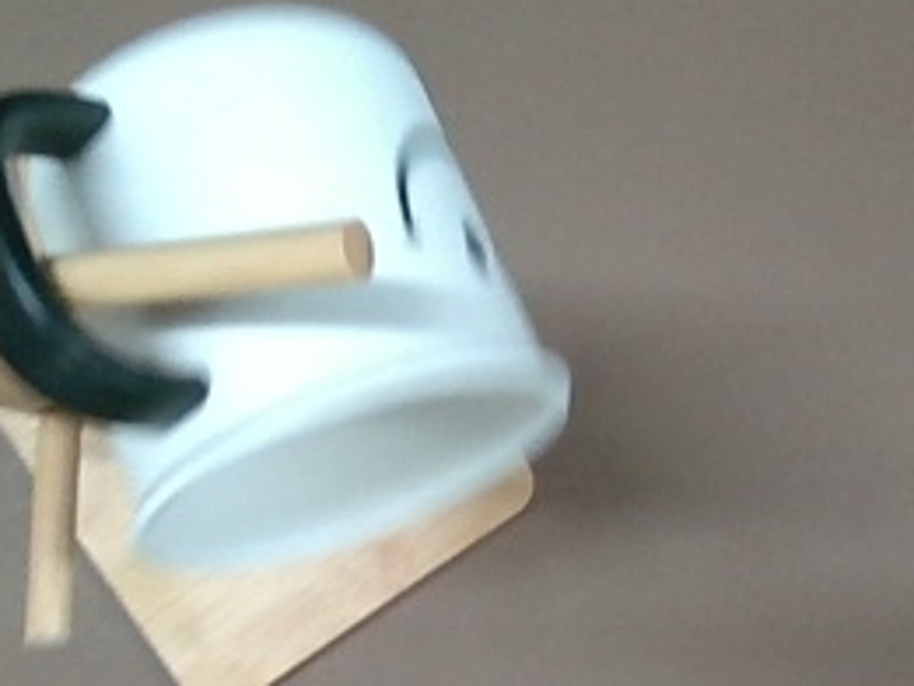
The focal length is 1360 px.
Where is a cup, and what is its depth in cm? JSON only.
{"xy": [369, 400], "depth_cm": 24.1}
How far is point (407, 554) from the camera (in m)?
0.533
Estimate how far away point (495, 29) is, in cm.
54.5
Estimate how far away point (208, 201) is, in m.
0.236
